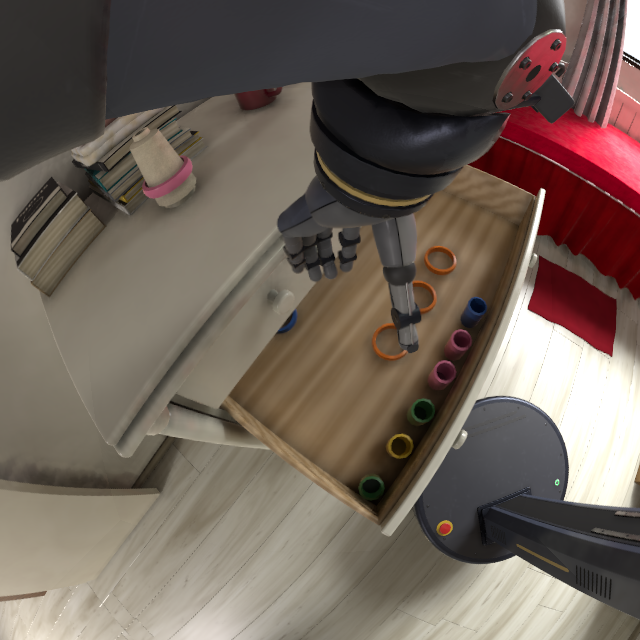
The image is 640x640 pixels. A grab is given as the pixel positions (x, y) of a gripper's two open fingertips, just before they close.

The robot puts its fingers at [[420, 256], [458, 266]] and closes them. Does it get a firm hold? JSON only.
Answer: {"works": true}

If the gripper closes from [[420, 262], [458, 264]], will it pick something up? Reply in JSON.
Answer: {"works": true}

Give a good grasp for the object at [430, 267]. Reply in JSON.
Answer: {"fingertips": [[420, 256], [458, 268]]}

